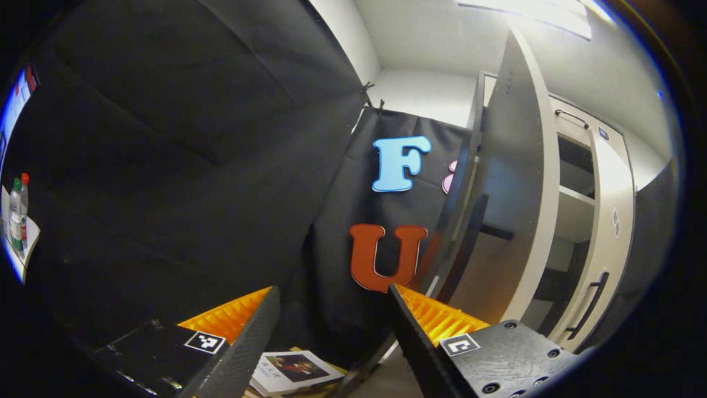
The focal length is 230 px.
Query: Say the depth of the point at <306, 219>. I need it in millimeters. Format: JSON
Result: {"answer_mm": 1047}
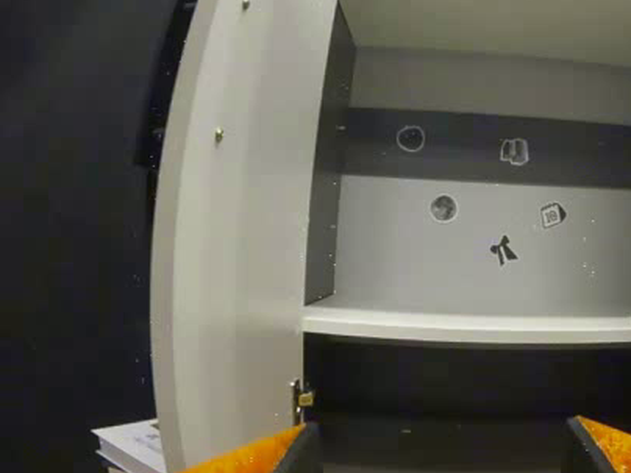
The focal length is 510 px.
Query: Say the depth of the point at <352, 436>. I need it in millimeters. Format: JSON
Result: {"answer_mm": 599}
